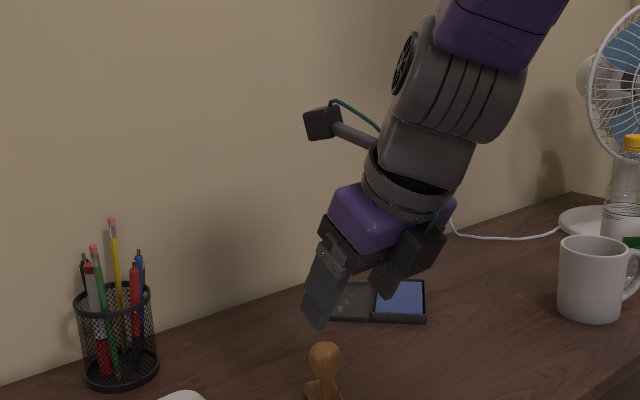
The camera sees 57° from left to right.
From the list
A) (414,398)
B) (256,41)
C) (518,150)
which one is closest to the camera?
(414,398)

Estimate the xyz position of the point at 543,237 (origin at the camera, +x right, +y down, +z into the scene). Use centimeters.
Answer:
(39.8, 6.7, 104.7)

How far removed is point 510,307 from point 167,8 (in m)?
0.584

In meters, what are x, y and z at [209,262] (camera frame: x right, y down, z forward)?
(-0.150, 0.085, 0.796)

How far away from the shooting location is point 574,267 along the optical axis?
2.406 feet

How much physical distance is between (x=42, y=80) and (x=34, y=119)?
1.67 inches

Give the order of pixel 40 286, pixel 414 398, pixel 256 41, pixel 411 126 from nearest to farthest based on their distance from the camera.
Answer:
pixel 411 126
pixel 414 398
pixel 40 286
pixel 256 41

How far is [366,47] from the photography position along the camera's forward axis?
2.896 feet

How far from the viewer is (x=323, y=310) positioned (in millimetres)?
473

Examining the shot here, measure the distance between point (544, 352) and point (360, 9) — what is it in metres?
0.530

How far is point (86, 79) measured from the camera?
2.139 ft

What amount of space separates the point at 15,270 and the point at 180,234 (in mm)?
195

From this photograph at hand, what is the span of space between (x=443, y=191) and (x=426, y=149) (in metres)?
0.041

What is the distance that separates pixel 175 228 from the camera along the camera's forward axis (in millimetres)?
755

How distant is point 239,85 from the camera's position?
768 mm

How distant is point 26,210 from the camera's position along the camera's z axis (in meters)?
0.643

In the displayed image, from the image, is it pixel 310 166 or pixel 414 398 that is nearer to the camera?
pixel 414 398

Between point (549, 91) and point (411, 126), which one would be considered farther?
point (549, 91)

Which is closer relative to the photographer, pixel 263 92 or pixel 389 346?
pixel 389 346

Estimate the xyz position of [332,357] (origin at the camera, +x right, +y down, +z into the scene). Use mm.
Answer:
(12, 152, 568)

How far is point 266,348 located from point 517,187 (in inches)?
27.55

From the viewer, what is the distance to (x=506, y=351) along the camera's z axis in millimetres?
693

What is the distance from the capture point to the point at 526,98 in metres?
1.151
